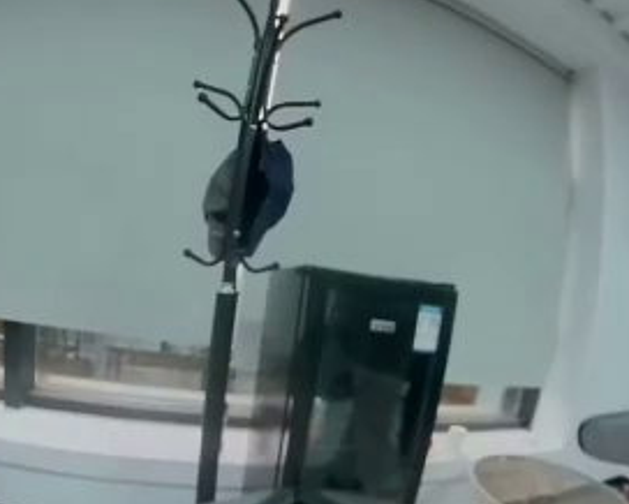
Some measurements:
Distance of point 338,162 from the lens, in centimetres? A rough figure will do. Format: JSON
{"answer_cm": 131}
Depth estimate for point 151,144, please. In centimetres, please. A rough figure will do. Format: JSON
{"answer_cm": 112}
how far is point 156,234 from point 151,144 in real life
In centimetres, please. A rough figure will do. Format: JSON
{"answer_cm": 31}
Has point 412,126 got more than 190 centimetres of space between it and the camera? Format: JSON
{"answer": false}
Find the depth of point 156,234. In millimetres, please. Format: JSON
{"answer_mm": 1106}
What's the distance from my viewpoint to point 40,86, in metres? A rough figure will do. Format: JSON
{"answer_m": 1.00}
